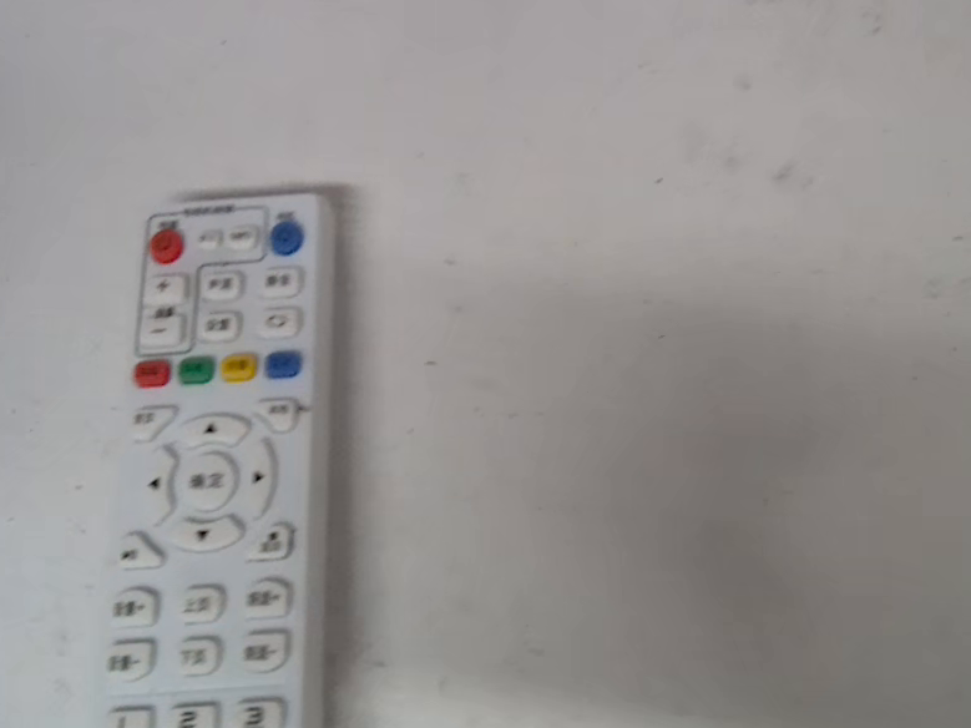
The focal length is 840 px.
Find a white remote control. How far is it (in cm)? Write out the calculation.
Location: (210, 667)
Edge pixels: (105, 632), (320, 637)
Apparent span = √((320 − 105)² + (637 − 632)²) = 215 px
Real span ≈ 4.9 cm
Depth = focal length × real span / apparent span = 840 × 4.9 / 215 = 19.1 cm
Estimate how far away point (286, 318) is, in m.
0.21
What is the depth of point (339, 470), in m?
0.22
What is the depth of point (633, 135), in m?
0.24
